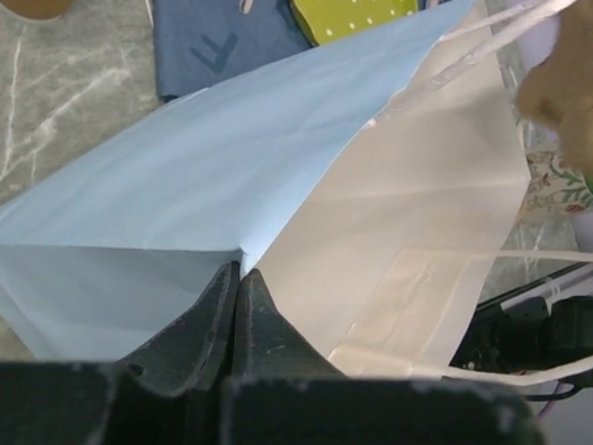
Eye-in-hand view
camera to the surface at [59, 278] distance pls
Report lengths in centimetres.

approximately 21.8 centimetres

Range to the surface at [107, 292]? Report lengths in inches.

approximately 7.7 inches

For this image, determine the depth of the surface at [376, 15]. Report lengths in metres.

approximately 0.631 metres

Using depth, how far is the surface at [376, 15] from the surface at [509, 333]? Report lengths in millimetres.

approximately 416 millimetres

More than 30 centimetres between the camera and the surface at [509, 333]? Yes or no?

yes

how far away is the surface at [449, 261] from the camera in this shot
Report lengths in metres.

approximately 0.351 metres

